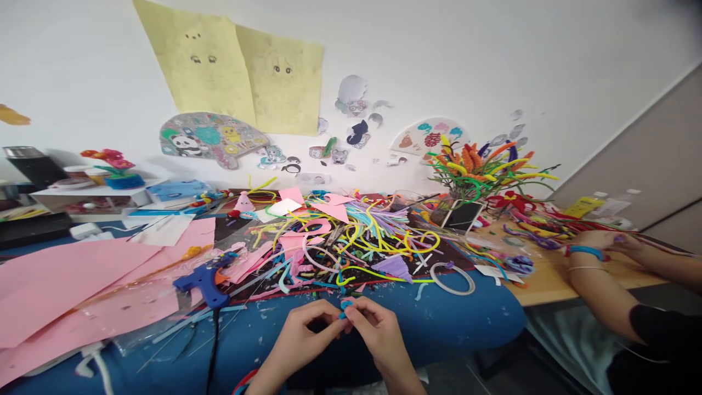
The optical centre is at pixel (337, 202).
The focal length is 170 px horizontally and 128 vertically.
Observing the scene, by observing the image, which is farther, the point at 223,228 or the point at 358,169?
the point at 358,169

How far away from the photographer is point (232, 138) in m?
0.566

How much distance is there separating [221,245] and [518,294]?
0.730 meters

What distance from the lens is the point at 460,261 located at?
444 mm

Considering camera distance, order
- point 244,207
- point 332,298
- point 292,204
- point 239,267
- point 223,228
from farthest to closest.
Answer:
point 292,204
point 244,207
point 223,228
point 239,267
point 332,298

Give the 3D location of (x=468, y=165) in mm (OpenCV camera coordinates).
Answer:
(377, -140, 499)

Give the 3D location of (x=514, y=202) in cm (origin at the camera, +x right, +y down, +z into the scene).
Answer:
(64.3, 0.6, 63.1)

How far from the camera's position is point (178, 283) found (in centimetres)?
30.0

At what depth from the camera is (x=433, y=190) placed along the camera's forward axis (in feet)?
2.866

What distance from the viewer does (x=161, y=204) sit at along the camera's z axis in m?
0.543

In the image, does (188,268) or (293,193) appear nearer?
(188,268)

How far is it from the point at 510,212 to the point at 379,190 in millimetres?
600

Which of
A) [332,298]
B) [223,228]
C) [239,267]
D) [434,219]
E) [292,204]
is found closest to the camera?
[332,298]

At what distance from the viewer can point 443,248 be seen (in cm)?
48.8

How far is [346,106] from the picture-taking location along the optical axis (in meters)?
0.555

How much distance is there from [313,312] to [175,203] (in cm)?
59.6

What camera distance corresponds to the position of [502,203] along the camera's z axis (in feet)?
2.187

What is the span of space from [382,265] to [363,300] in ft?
0.452

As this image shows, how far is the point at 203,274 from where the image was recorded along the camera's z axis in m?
0.319

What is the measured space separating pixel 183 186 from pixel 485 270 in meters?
0.928

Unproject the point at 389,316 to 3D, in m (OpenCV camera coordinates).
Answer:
(0.075, 0.222, 0.253)

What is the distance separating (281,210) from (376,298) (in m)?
0.405

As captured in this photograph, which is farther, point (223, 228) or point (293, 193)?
point (293, 193)
